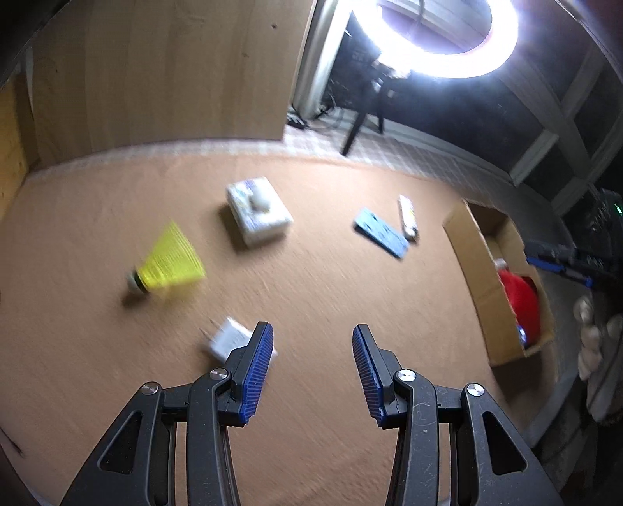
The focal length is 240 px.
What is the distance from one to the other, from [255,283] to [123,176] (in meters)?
0.279

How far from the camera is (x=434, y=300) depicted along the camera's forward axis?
0.926 ft

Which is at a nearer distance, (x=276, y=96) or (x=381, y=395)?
(x=381, y=395)

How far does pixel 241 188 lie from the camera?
259mm

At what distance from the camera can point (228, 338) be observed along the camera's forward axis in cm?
18.1

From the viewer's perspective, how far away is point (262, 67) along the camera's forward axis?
0.267 metres

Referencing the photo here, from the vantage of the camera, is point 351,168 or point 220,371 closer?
point 220,371

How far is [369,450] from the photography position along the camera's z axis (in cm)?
17.5

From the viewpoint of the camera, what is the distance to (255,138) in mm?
362

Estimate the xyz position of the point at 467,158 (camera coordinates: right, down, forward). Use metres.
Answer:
(0.502, -0.349, 0.608)

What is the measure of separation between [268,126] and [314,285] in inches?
11.18

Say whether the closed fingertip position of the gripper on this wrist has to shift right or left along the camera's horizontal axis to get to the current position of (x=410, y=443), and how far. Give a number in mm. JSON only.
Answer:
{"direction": "right", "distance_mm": 26}

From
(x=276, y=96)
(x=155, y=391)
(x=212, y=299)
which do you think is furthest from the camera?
(x=276, y=96)

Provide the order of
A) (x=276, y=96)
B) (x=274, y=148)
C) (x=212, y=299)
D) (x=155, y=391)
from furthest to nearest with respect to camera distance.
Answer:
(x=274, y=148) → (x=276, y=96) → (x=212, y=299) → (x=155, y=391)

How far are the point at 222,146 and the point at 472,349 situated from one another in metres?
0.485

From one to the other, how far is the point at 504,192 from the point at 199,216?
2.911ft

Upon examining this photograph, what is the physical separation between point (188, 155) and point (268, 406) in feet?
1.169

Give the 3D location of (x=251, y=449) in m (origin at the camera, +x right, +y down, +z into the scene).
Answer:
(-0.053, 0.157, 0.156)

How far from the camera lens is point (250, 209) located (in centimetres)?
24.6

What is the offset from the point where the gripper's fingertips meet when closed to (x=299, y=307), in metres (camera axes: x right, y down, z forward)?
(-0.014, 0.007, 0.105)

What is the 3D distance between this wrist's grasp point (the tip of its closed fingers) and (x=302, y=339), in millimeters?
97

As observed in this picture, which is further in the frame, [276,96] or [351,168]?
[351,168]

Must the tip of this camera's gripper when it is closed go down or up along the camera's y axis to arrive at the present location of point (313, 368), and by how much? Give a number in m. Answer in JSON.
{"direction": "down", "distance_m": 0.060}

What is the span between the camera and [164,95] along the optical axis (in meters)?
0.253

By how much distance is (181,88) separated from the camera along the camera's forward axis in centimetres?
25.6

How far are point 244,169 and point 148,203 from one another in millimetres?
145

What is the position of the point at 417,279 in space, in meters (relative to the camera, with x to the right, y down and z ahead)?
(0.136, 0.018, 0.292)
